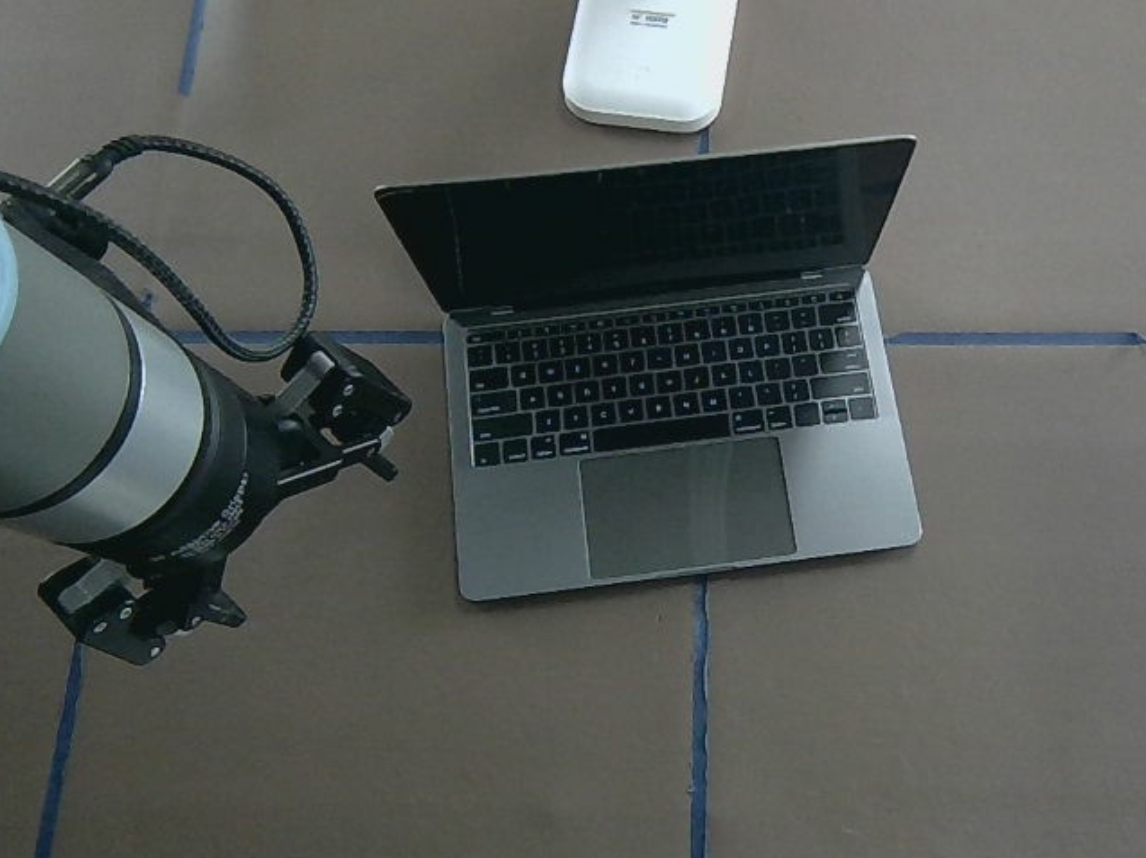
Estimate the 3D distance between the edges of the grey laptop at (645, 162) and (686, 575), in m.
0.306
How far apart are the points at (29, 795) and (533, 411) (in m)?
0.396
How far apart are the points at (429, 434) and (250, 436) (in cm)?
44.2
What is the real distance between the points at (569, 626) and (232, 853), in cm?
24.4
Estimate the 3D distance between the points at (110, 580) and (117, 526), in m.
0.095
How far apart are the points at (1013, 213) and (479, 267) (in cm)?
39.5
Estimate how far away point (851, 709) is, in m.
0.801
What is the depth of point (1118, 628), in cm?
82.5
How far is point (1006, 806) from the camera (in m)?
0.787
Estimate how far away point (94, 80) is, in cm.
97.4
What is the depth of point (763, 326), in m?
0.892
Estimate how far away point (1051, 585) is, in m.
0.832
